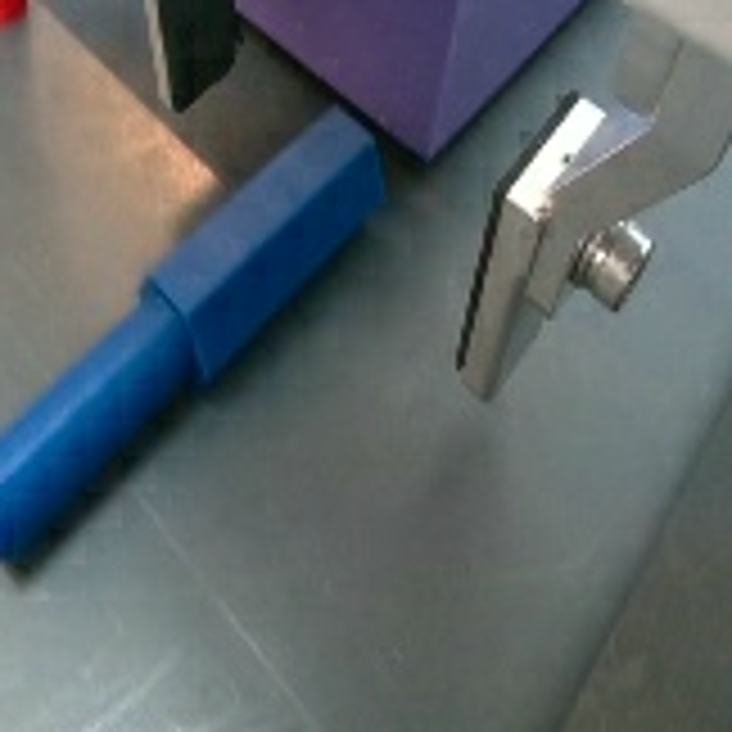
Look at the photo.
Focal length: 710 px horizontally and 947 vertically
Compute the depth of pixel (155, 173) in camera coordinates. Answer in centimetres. 17 centimetres.
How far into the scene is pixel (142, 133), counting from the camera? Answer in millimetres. Depth: 178 millimetres.
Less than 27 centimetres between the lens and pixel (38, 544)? Yes
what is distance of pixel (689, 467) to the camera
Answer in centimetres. 15 centimetres.
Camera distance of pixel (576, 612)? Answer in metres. Roughly 0.14 metres.
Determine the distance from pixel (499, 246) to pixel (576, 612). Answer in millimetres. Close to 55 millimetres.
